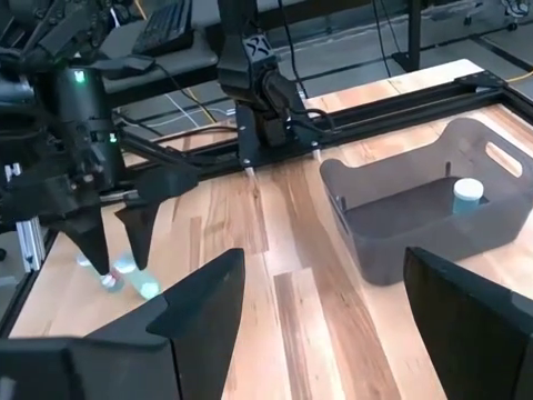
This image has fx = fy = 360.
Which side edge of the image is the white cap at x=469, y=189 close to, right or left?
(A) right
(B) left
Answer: (A) right
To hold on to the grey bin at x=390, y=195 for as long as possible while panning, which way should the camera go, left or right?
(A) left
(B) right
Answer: (B) right
